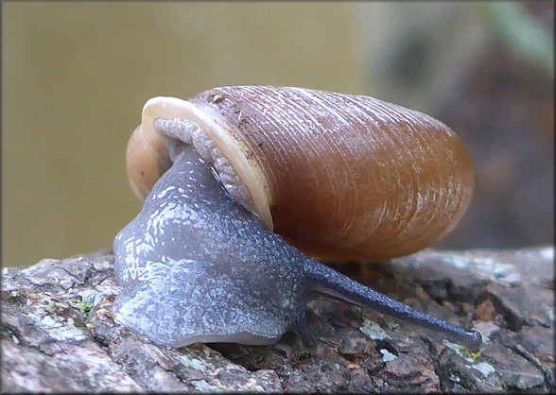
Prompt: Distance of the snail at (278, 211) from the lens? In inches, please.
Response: 2.6 in

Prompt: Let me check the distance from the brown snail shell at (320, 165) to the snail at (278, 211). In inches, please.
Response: 0.2 in

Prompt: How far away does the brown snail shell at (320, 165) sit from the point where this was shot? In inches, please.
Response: 2.5 in

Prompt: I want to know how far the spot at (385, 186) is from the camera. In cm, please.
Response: 6.5 cm

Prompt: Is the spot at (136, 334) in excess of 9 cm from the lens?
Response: No

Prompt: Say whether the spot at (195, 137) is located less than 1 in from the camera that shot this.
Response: No

